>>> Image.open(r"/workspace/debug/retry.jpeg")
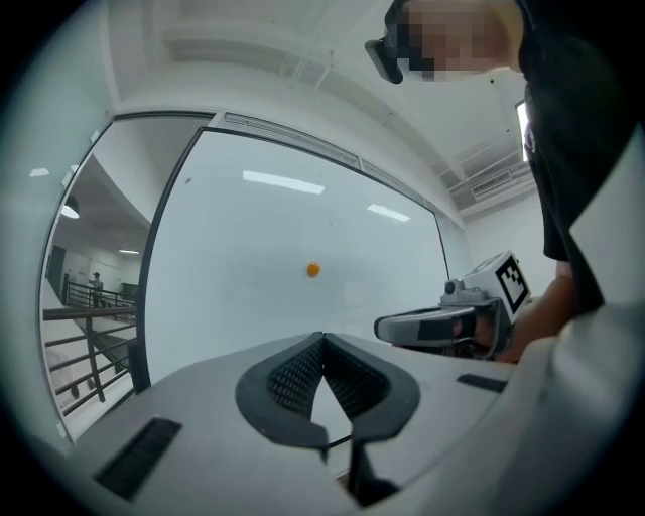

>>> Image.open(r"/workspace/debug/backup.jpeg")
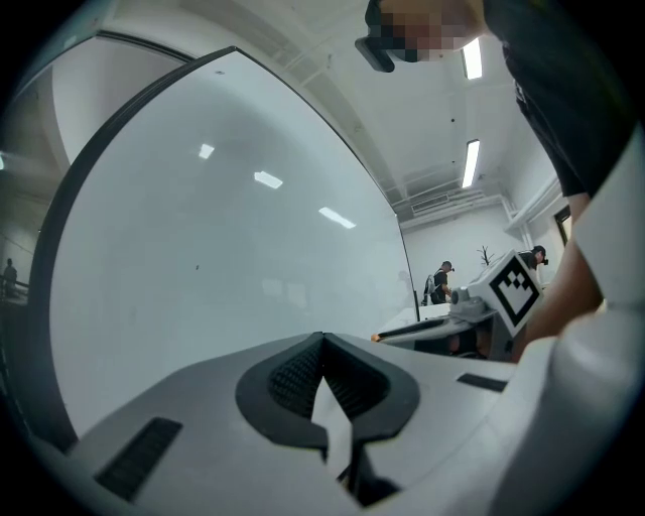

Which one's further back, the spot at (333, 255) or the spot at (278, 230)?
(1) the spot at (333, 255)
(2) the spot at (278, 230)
1
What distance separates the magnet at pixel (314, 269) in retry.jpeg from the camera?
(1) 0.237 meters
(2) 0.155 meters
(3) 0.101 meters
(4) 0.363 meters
4
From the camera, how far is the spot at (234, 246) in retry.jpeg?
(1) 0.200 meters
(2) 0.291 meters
2
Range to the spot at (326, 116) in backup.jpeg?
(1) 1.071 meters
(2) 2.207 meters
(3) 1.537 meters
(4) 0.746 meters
3
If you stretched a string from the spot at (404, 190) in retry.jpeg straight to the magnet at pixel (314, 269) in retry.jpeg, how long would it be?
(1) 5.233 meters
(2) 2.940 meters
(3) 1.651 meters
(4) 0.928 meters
3
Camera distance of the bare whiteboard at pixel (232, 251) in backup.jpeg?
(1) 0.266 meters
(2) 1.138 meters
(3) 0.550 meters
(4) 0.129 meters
4
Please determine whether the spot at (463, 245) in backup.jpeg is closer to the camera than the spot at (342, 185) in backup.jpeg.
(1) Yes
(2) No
2
